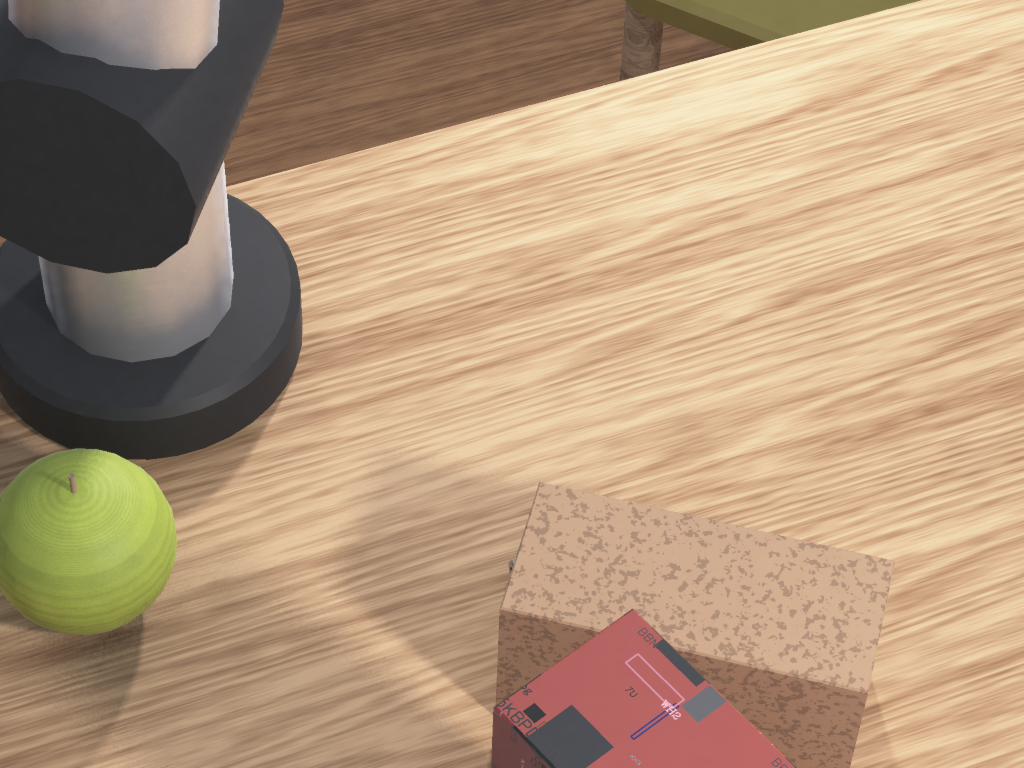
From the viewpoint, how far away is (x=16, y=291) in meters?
1.175

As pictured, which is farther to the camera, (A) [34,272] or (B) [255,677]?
(A) [34,272]

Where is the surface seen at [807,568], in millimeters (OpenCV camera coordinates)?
(113, 71, 1043)

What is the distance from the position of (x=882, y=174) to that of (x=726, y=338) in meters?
0.128

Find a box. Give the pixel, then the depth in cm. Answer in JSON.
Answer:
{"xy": [709, 605], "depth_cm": 103.2}

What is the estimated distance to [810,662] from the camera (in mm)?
1017

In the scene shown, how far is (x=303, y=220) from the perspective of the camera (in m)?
1.251

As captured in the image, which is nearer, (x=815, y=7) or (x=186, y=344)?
(x=186, y=344)

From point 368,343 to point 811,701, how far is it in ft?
0.947

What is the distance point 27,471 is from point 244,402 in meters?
0.112

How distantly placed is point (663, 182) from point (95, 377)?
29.0 centimetres

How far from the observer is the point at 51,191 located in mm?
1049

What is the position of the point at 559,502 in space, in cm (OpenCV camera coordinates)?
(1.8, 4.6, 105.9)

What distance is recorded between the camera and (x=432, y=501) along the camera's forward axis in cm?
115.5

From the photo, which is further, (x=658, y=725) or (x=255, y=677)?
(x=255, y=677)

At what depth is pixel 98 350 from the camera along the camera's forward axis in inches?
45.32

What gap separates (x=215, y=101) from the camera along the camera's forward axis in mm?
1045

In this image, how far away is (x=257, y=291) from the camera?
1.178m
